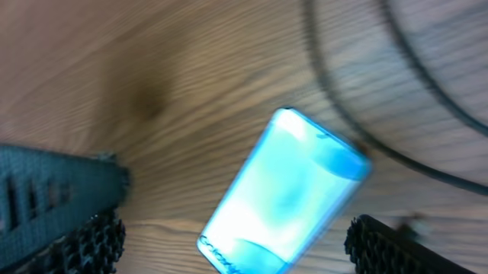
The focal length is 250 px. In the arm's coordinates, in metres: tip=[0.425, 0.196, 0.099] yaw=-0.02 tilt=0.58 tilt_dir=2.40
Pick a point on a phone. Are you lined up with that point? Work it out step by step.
Phone: at (303, 171)
Spot straight below the gripper: (301, 176)
Gap right in the image: about 0.002 m
Gap up in the image: about 0.004 m
Image right, in the arm's axes = (cos(yaw), sin(yaw)) = (cos(-0.02), sin(-0.02)) = (1.000, -0.020)
Image up, in the arm's axes = (-sin(yaw), cos(yaw)) = (0.020, 1.000)
Move = gap right * image right + gap up * image up = 0.002 * (1.000, -0.020) + 0.004 * (0.020, 1.000) = (0.002, 0.004) m
Goal = tip + move = (0.425, 0.196) + (0.002, 0.004) = (0.427, 0.200) m
Distance to move = sqrt(0.002^2 + 0.004^2) = 0.004 m
Lined up (within 0.02 m)? 0.004 < 0.02, so yes
